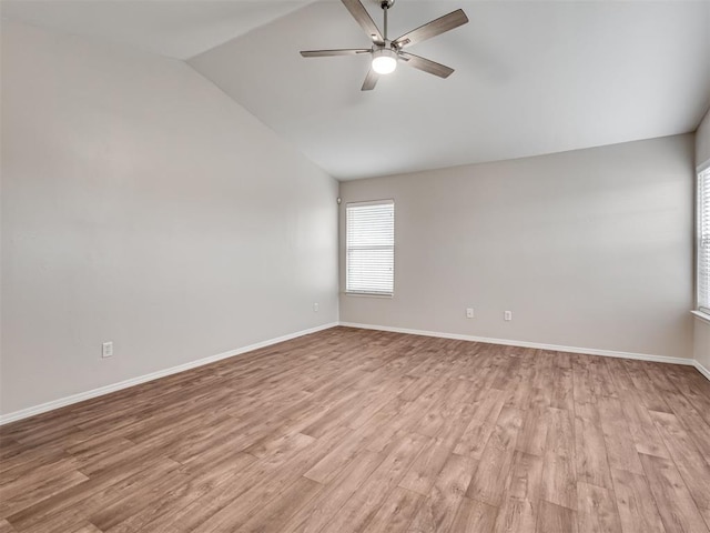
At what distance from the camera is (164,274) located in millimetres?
3438

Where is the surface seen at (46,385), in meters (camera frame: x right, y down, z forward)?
(-2.42, 0.93, 2.66)

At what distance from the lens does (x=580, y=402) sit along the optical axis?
9.27ft

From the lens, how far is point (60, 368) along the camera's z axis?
273cm

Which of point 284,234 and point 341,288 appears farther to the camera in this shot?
point 341,288

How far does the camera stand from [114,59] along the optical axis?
3.04m

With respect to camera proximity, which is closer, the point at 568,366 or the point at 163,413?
the point at 163,413

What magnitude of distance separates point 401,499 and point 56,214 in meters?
3.21

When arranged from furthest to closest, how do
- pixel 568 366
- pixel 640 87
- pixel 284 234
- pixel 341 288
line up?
pixel 341 288 > pixel 284 234 > pixel 568 366 > pixel 640 87

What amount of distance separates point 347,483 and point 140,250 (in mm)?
2795

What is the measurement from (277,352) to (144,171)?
248 cm

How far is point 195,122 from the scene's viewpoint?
3699mm

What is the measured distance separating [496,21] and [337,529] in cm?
347

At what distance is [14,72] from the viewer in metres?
2.49

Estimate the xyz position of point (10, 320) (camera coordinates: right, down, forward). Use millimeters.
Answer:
(-2509, 392, 2475)

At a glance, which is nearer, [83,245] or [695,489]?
[695,489]

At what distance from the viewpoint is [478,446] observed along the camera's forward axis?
7.07 ft

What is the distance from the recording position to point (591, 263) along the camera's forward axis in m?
4.18

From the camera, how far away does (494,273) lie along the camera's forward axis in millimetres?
4773

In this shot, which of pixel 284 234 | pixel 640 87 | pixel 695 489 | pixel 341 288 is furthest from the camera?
pixel 341 288

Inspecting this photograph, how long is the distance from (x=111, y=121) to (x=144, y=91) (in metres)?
0.48

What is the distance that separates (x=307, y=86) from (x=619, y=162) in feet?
12.3

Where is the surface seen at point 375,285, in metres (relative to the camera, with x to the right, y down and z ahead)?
(0.35, 0.33, 5.76)
